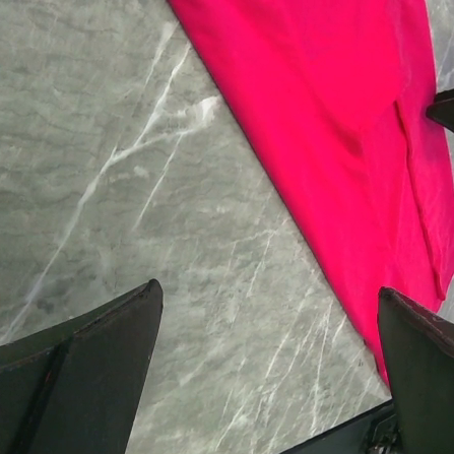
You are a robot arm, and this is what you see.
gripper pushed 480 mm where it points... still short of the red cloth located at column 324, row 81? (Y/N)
N.
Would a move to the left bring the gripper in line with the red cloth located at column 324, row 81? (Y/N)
N.
